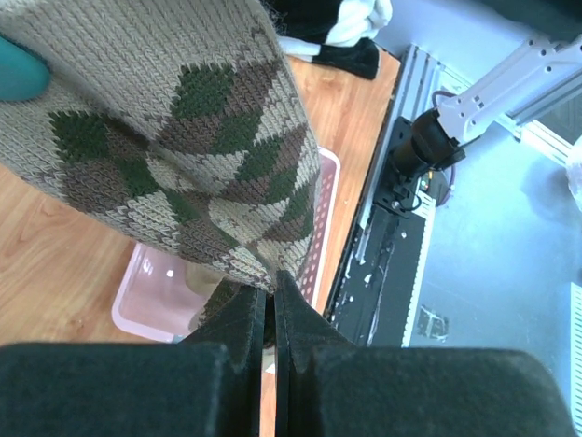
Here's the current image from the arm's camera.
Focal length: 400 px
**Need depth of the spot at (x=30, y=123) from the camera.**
roughly 8.2cm

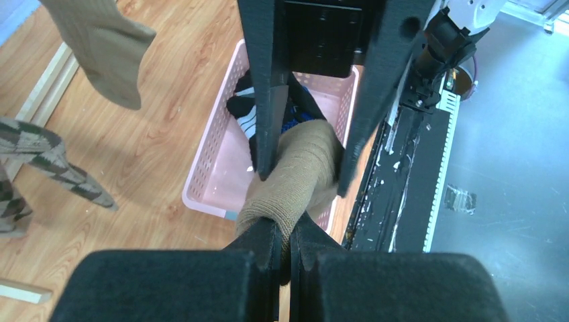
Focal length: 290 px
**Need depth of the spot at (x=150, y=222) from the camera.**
roughly 45.6cm

